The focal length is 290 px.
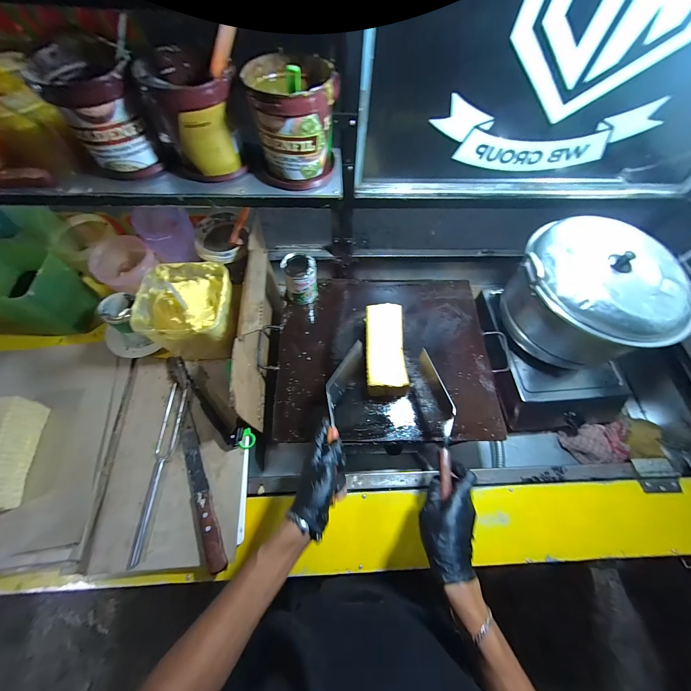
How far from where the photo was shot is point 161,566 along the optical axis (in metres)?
0.476

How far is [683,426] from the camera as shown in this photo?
715 mm

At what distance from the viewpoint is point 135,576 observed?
0.473 meters

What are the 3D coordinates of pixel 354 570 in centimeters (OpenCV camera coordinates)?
(1.5, 38.5, 49.9)

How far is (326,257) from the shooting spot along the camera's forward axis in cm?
80.2

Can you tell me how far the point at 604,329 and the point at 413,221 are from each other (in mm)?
1853

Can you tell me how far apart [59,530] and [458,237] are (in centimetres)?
230.4

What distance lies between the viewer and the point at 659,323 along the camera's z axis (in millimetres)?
515

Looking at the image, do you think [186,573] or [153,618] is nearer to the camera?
[186,573]

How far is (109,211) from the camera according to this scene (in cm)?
66.8

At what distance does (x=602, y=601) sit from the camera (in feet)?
4.110

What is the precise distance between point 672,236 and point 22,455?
1.481 metres

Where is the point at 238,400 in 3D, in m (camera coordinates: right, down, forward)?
(-0.176, 0.092, 0.482)

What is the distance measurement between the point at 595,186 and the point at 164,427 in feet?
3.642

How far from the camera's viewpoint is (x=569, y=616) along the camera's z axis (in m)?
1.265

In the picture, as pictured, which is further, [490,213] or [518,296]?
[490,213]

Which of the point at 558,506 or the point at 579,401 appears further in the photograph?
the point at 579,401

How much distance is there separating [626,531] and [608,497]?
2.29 inches

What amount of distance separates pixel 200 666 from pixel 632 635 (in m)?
1.830

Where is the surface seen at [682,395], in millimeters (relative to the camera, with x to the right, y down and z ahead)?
(808, 119, 698)

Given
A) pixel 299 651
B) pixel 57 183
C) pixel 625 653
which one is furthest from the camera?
pixel 625 653

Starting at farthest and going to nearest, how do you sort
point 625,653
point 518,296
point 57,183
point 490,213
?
1. point 490,213
2. point 625,653
3. point 518,296
4. point 57,183

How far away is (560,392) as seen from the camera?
2.372ft
